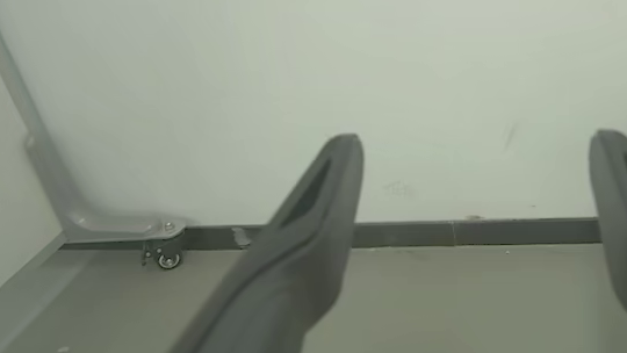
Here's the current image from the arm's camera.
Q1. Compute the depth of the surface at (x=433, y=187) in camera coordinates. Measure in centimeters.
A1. roughly 87.0 cm

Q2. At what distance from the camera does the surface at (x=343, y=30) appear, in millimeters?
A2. roughly 792 mm

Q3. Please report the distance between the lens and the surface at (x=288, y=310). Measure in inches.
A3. roughly 3.3 in

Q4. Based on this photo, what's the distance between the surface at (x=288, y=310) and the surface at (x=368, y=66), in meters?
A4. roughly 0.746 m

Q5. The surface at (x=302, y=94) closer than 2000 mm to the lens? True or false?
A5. true

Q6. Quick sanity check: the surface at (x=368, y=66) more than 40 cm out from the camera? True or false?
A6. true

